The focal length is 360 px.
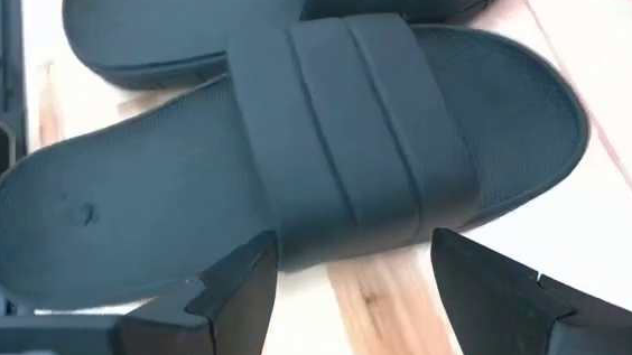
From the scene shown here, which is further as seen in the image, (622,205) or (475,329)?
(622,205)

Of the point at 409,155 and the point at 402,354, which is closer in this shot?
the point at 409,155

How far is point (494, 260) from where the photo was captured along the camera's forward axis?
0.266 ft

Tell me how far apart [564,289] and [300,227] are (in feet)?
0.212

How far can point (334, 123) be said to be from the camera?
112 mm

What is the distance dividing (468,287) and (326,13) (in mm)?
119

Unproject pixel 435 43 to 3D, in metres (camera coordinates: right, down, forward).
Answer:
(0.050, -0.057, 0.152)

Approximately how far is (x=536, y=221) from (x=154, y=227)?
0.156 metres

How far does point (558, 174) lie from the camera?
0.132 m

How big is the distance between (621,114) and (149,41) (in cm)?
21.3

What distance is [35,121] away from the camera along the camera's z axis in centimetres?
20.2

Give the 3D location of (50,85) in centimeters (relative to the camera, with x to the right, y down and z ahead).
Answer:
(-15.2, -5.3, 20.8)

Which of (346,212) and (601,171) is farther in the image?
(601,171)

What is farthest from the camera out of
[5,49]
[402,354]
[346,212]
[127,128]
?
[5,49]

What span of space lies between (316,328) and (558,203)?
11.2 centimetres

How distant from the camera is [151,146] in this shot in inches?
6.27

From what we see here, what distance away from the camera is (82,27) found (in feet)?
0.580

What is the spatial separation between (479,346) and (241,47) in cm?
11.1

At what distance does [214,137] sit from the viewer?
155 mm

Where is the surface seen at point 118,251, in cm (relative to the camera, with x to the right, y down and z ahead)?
(-8.0, 3.0, 14.6)

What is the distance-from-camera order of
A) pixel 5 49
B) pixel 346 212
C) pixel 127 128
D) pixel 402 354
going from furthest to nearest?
1. pixel 5 49
2. pixel 127 128
3. pixel 402 354
4. pixel 346 212

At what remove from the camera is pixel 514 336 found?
0.067m

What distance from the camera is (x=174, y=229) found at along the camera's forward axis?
146 mm
